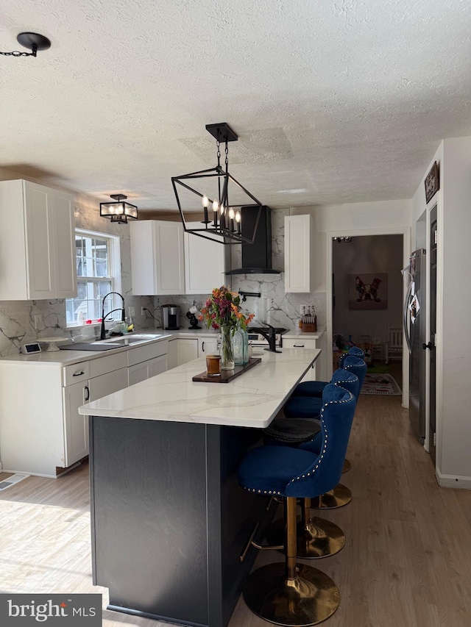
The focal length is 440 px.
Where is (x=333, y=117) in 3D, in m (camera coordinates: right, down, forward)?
(0.59, -1.18, 2.65)

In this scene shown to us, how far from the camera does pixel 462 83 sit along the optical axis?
7.31 feet

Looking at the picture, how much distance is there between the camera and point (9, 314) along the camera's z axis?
3662mm

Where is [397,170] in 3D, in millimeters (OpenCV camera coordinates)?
(1418, -1254, 3861)

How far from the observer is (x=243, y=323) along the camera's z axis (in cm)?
264

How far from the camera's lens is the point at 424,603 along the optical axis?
77.5 inches

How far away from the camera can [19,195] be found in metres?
3.36

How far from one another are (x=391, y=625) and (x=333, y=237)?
4.31m

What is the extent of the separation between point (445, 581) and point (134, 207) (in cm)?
400

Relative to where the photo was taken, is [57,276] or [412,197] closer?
[57,276]

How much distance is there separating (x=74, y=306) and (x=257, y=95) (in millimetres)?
3142

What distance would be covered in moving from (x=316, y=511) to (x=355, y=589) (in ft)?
2.48

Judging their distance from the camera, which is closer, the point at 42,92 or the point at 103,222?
the point at 42,92

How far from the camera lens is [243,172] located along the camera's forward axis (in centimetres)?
380

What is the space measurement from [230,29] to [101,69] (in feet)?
2.21

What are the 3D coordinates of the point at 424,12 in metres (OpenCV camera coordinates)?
(0.70, -1.12, 1.63)

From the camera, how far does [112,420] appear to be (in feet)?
6.44

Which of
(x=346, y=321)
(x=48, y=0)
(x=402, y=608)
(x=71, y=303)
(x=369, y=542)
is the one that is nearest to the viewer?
(x=48, y=0)

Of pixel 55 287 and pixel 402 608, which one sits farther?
pixel 55 287

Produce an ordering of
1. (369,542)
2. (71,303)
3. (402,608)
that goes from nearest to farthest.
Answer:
1. (402,608)
2. (369,542)
3. (71,303)

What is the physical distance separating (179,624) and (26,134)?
291 cm

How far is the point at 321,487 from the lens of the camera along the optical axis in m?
1.82

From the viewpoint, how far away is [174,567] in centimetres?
188
